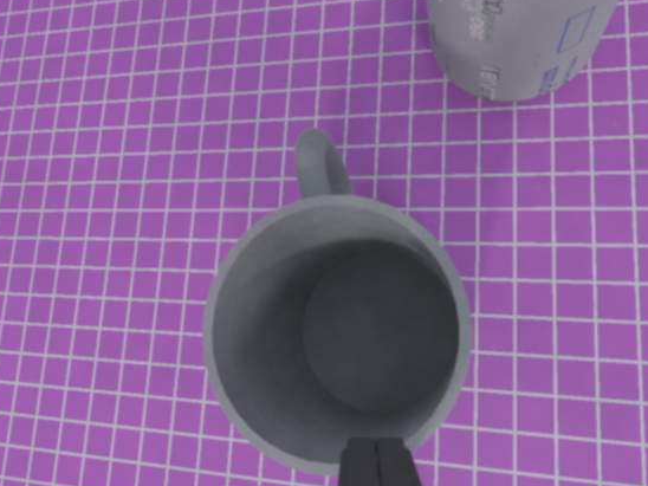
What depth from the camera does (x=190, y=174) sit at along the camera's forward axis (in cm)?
25.9

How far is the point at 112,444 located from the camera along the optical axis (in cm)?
24.4

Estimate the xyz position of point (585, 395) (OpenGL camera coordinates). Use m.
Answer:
(0.105, -0.061, -0.193)

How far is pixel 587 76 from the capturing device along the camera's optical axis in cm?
21.4

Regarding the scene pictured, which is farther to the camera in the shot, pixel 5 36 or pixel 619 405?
pixel 5 36

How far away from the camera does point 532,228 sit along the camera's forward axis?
0.686 ft

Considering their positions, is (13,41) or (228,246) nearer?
(228,246)

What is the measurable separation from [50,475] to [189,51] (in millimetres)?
231

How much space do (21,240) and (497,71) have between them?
26.0 cm

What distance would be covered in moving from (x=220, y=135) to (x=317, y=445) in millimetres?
169

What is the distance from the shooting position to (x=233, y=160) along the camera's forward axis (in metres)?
0.254

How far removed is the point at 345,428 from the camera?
0.566ft

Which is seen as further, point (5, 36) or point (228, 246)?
point (5, 36)

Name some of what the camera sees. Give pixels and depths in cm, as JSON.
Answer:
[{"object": "mug", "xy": [335, 323], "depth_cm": 22.1}]

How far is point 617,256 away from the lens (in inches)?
7.81

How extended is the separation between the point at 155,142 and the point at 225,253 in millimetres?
75

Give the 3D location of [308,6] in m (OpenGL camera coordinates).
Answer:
(-0.008, 0.122, -0.258)

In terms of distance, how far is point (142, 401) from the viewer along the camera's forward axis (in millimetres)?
244
